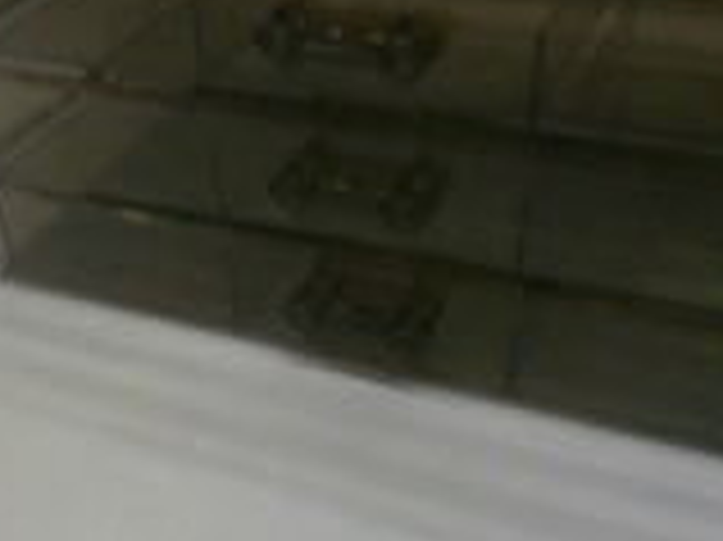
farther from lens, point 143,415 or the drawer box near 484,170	point 143,415
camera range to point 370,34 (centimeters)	19
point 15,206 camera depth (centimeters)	26
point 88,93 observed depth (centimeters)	23
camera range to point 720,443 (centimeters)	22
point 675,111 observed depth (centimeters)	18
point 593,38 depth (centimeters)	18
